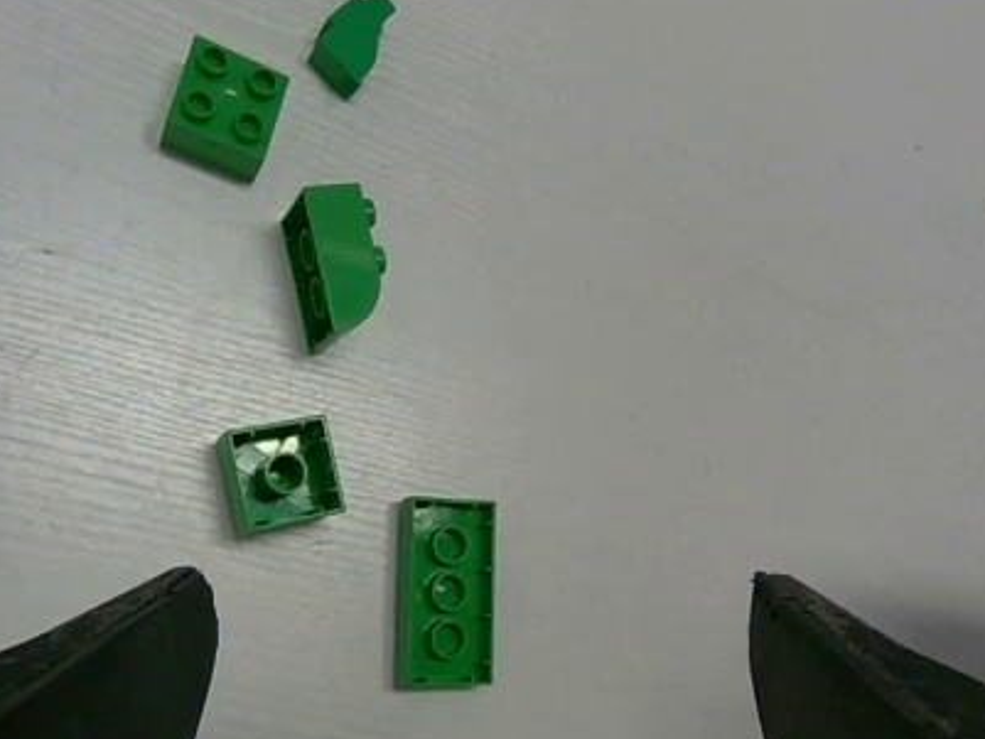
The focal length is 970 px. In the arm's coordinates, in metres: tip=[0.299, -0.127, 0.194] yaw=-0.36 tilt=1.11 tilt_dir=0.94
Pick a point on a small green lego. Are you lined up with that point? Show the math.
Small green lego: pixel (337, 261)
Where the gripper would land, going straight down: (230, 617)
Offset right in the picture ≈ 0.020 m
Offset up in the picture ≈ 0.110 m
Picture right, in the arm's axes = (cos(yaw), sin(yaw)) = (cos(-0.36), sin(-0.36)) = (0.936, -0.352)
Picture up, in the arm's axes = (-sin(yaw), cos(yaw)) = (0.352, 0.936)
Move = offset right · picture right + offset up · picture up = 0.020 · (0.936, -0.352) + 0.110 · (0.352, 0.936) = (0.057, 0.096) m
Target = tip + move = (0.299, -0.127) + (0.057, 0.096) = (0.356, -0.031) m
Length of the move = √(0.057² + 0.096²) = 0.112 m
Lined up (within 0.02 m)? 0.112 ≥ 0.02, so no
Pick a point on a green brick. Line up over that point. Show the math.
Green brick: pixel (276, 465)
Where the gripper would land, going straight down: (230, 617)
Offset right in the picture ≈ 0.009 m
Offset up in the picture ≈ 0.047 m
Picture right, in the arm's axes = (cos(yaw), sin(yaw)) = (cos(-0.36), sin(-0.36)) = (0.936, -0.352)
Picture up, in the arm's axes = (-sin(yaw), cos(yaw)) = (0.352, 0.936)
Move = offset right · picture right + offset up · picture up = 0.009 · (0.936, -0.352) + 0.047 · (0.352, 0.936) = (0.025, 0.041) m
Target = tip + move = (0.299, -0.127) + (0.025, 0.041) = (0.324, -0.086) m
Length of the move = √(0.025² + 0.041²) = 0.048 m
Lined up before moving (within 0.02 m)? 0.048 ≥ 0.02, so no
